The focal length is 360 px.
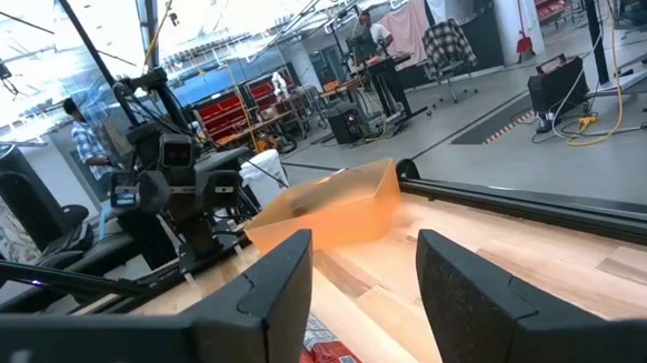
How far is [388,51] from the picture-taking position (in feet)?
15.032

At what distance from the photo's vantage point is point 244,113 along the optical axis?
5086 mm

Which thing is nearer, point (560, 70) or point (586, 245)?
point (586, 245)

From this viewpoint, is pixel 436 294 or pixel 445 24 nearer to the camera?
pixel 436 294

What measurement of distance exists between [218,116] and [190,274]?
15.107 ft

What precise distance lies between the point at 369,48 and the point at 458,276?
4862mm

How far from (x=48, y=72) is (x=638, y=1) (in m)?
5.426

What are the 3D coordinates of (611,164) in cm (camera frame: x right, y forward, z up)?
(171.5, 208.6, 10.0)

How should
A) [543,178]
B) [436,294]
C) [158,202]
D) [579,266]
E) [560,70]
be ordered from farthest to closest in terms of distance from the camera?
1. [560,70]
2. [543,178]
3. [158,202]
4. [579,266]
5. [436,294]

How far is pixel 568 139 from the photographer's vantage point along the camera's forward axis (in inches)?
103.01

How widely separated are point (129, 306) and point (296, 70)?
15.786 ft

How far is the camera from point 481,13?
14.869ft

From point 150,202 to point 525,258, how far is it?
51.4 cm

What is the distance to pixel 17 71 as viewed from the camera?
12.856 ft

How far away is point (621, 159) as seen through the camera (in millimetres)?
2092

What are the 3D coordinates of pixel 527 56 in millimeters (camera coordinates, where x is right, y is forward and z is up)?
(2657, 4617, 1638)

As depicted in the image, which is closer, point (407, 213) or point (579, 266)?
point (579, 266)

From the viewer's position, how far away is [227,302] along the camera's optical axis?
6.4 centimetres

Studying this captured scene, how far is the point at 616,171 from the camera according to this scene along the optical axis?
2.003 m

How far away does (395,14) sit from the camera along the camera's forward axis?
448.1 cm

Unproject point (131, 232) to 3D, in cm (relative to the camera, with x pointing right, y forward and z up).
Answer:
(-60.3, 114.0, -16.0)

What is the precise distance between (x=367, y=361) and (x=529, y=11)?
5391 mm

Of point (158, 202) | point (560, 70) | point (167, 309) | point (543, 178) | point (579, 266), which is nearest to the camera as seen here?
point (579, 266)
